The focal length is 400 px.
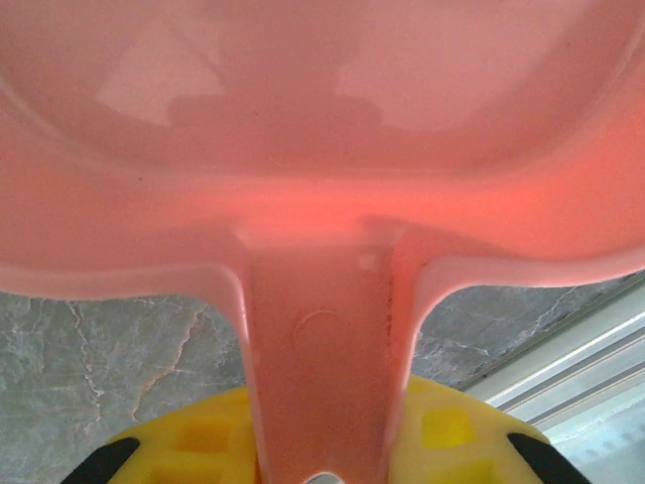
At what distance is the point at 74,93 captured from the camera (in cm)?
7.4

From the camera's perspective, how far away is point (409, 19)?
74 mm

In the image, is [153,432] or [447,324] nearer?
[153,432]

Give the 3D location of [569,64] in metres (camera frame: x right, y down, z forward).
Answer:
(0.049, -0.035, 0.076)

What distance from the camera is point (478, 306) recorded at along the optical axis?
0.144 m

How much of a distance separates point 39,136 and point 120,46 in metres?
0.023

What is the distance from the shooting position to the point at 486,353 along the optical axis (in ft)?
0.537

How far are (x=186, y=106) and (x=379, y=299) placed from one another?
5.2 centimetres

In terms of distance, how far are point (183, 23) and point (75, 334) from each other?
0.341ft

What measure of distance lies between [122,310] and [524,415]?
202mm

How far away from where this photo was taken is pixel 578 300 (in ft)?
0.490

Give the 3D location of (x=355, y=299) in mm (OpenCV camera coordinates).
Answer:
(6, 9, 61)

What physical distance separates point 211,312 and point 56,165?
0.068 m

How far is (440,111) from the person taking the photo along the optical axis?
81 mm

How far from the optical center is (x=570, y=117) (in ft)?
0.255

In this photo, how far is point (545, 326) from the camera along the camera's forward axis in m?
0.157

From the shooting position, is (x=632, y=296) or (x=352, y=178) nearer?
(x=352, y=178)

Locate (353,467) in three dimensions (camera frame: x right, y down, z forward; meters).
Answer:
(0.006, 0.039, 0.069)

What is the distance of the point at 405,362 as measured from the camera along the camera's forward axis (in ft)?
0.200

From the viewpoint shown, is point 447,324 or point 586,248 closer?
point 586,248
